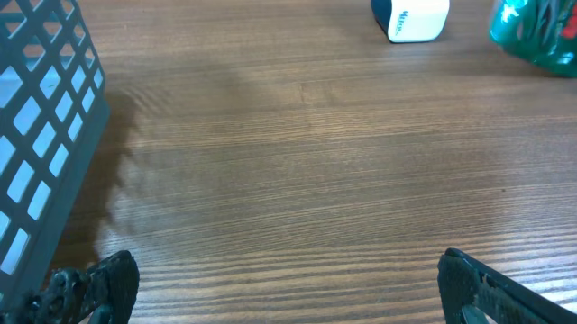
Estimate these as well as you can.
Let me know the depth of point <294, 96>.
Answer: 36.0 cm
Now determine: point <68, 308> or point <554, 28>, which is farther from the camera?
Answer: point <554, 28>
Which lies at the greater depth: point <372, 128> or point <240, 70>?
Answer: point <240, 70>
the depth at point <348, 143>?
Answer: 31.4 cm
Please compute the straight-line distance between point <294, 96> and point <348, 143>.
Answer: 9.5 cm
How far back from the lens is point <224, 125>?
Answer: 32.5 cm
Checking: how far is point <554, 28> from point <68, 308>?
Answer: 50.2 cm
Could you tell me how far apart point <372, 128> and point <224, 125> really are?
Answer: 16.6 cm
